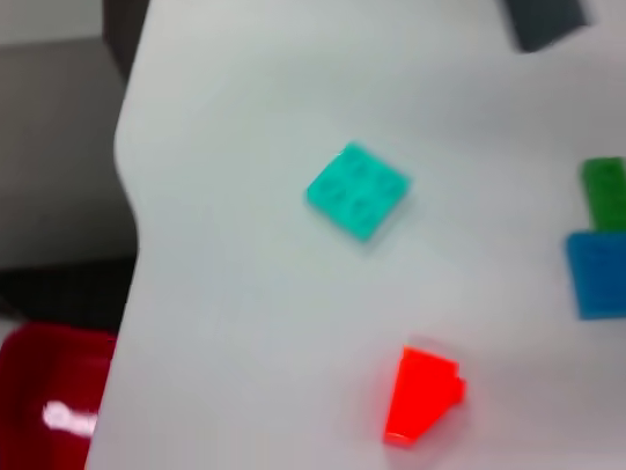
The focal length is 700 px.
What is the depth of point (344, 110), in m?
0.312
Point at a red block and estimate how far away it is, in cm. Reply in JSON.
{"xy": [429, 386], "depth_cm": 24.4}
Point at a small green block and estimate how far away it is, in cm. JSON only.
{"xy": [604, 175], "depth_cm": 27.6}
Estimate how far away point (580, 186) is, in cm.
28.5
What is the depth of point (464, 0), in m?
0.332
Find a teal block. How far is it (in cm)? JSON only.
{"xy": [356, 191], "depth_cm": 28.3}
